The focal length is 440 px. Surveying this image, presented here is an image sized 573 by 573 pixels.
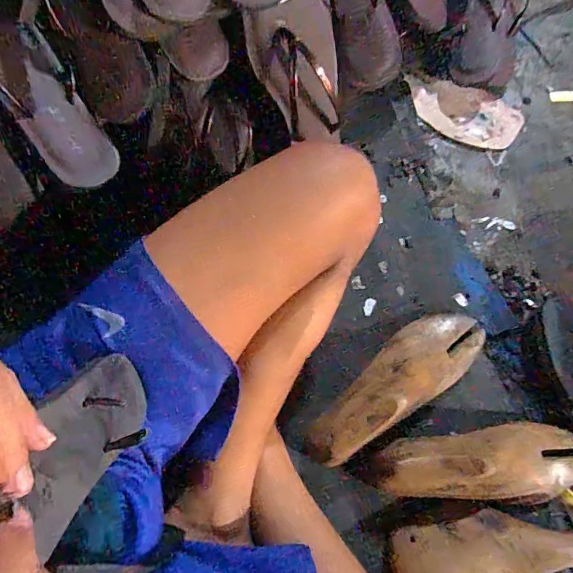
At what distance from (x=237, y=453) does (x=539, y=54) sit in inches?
27.26

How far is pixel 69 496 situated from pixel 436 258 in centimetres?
48.1

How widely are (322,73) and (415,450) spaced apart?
41.9 cm

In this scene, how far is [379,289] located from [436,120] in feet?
0.88

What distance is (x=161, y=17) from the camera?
391 mm

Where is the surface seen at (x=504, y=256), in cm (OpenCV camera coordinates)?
(29.1, -3.9, 58.6)

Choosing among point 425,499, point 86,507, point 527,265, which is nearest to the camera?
point 86,507

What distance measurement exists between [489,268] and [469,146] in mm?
177

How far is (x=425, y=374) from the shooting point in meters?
0.47

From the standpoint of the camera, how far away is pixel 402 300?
55.0 cm

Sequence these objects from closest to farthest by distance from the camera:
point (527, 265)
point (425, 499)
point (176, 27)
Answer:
1. point (176, 27)
2. point (425, 499)
3. point (527, 265)

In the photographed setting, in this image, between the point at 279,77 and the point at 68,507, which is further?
the point at 279,77

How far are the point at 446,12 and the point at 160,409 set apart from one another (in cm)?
61.7

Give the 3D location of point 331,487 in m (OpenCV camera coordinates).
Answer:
(0.047, 0.208, 0.454)

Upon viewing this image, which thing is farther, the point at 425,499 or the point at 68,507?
the point at 425,499

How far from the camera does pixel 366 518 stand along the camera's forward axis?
0.46 meters

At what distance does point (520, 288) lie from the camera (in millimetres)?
571

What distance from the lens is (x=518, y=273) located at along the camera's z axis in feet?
1.90

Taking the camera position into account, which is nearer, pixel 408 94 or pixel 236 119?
pixel 236 119

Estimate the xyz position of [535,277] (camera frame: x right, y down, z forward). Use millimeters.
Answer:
(327, -12, 576)

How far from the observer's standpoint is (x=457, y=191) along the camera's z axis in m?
0.60

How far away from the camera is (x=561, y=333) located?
0.55 m

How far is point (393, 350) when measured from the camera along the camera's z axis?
50.3 centimetres
